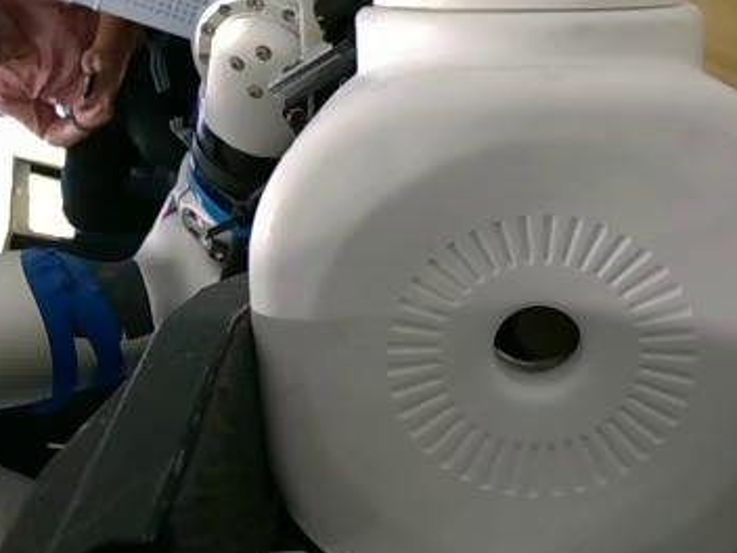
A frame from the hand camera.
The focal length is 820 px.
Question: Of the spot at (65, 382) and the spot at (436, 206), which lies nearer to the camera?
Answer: the spot at (436, 206)

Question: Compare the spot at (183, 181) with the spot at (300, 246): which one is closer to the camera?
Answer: the spot at (300, 246)

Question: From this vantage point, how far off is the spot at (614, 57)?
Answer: 71mm

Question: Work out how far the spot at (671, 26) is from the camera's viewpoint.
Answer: 72mm

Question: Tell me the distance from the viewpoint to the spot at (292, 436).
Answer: 83mm

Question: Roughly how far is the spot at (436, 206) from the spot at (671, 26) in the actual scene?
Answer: 28mm

